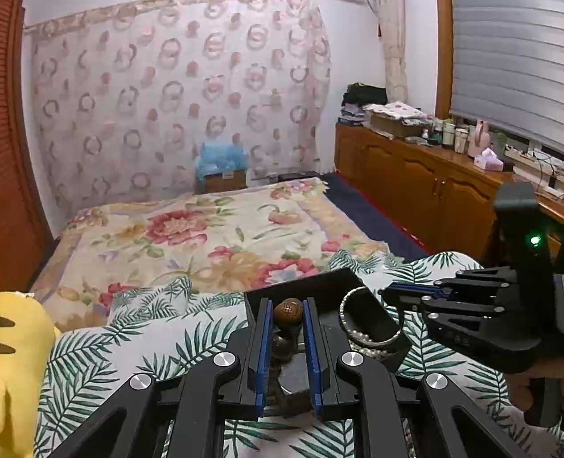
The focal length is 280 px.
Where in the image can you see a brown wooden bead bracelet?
[289,310]

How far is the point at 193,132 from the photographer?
1.863 m

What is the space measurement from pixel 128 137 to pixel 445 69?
7.575ft

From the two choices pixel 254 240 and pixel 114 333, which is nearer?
pixel 114 333

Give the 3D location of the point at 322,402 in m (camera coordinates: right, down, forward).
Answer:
(0.011, 0.049, 0.065)

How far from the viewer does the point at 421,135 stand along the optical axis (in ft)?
5.182

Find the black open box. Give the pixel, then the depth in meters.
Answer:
[333,285], 0.315 meters

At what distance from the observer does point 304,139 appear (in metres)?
2.130

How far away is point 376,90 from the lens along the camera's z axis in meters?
1.907

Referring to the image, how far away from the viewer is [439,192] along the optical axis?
1.350 meters

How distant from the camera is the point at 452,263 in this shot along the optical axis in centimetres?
40.2

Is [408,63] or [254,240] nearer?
[254,240]

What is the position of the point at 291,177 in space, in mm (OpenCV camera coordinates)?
(74, -414, 2181)

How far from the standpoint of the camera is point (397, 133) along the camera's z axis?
160.6 cm

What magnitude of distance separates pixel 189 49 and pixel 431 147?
1760mm

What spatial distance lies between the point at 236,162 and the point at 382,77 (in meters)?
1.472

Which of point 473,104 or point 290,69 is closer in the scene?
point 473,104

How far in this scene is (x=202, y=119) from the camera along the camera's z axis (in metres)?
1.847

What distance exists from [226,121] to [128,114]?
742mm
